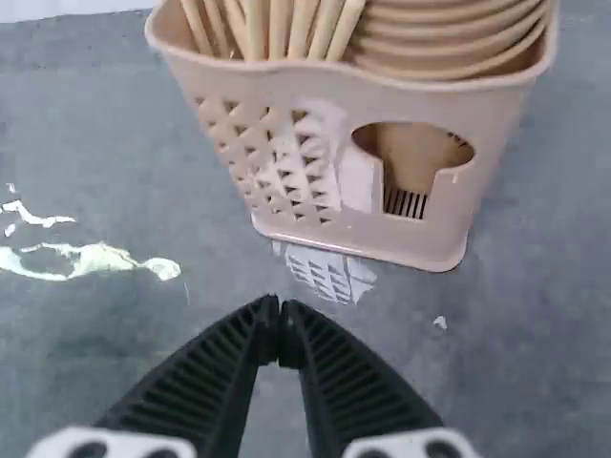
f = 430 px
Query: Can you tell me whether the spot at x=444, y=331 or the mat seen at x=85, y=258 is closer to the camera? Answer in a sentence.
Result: That's the spot at x=444, y=331.
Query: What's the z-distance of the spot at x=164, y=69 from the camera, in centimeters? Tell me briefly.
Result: Close to 40.0 centimeters.
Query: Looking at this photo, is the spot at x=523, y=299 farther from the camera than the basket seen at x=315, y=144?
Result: yes
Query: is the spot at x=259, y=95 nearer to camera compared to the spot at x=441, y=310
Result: yes
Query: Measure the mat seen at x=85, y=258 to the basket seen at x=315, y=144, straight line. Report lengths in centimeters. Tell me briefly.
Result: Around 21.4 centimeters, point to point.
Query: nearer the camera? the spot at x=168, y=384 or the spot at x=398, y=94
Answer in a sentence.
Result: The spot at x=168, y=384 is closer.
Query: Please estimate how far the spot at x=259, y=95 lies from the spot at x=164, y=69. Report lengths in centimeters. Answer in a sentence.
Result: It comes to 27.7 centimeters.
